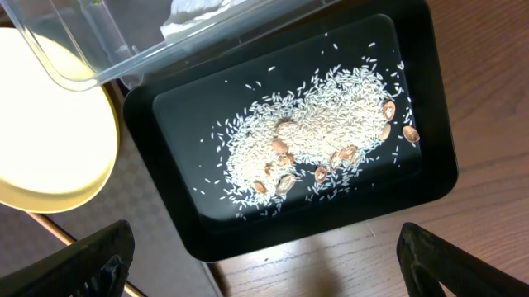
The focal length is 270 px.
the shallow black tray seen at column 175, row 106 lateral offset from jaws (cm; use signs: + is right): -9.0
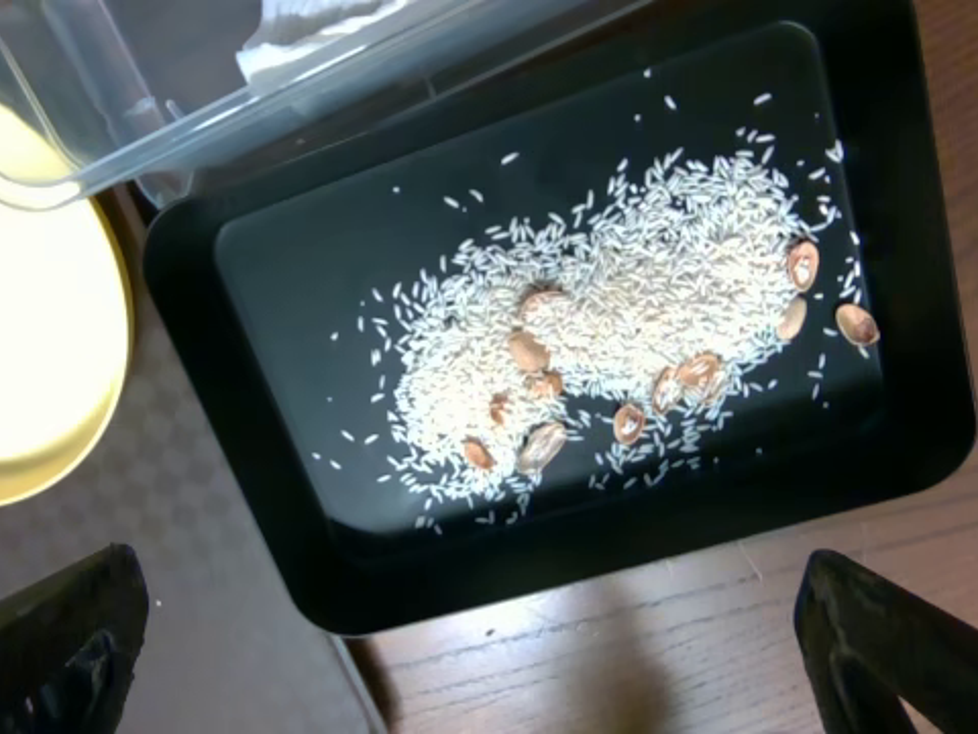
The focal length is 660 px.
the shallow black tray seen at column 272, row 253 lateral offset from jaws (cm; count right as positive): -8.1
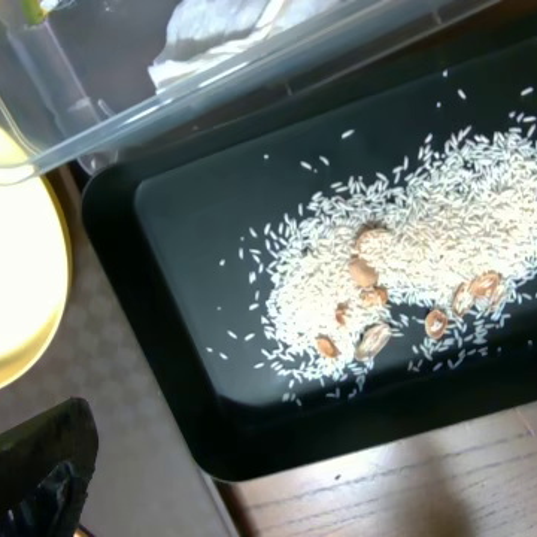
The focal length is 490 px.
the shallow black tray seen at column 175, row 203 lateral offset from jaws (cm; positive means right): -8.9
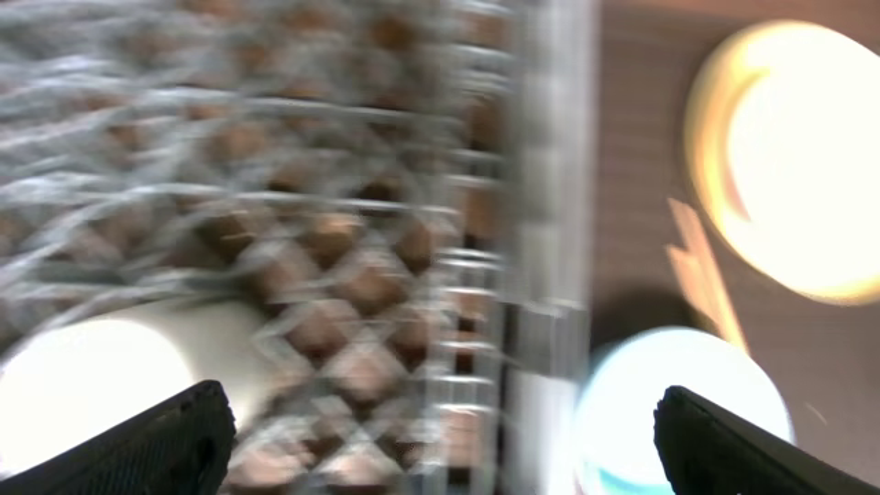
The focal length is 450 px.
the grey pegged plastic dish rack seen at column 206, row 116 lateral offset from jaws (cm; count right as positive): -13.5
